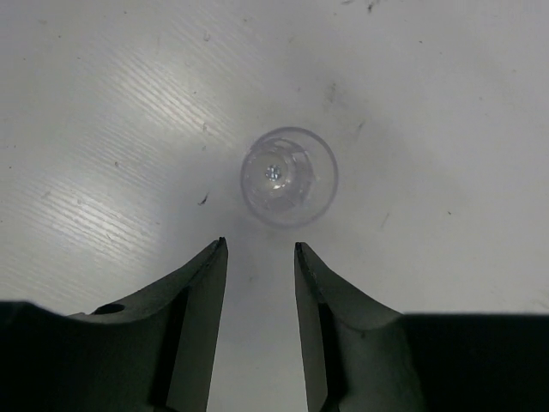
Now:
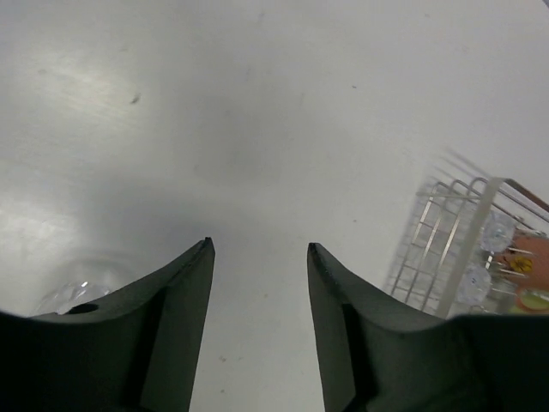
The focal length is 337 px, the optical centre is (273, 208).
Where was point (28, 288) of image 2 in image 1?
hidden
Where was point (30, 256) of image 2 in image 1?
hidden
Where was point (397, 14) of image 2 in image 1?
[518, 137]
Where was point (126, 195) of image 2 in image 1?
hidden
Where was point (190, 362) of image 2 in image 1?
on the gripper
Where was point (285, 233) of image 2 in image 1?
hidden
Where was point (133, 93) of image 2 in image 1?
[202, 196]
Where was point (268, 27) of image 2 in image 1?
[364, 141]
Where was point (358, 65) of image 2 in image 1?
[459, 190]
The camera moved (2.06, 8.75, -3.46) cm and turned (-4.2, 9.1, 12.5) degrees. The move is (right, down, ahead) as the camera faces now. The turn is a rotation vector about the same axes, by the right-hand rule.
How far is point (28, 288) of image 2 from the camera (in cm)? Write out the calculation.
Match in image 1: hidden, so can't triangulate
Depth by eye ≈ 28.1 cm
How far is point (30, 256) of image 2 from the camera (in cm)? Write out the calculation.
Match in image 1: hidden, so can't triangulate
Depth by eye ≈ 27.8 cm
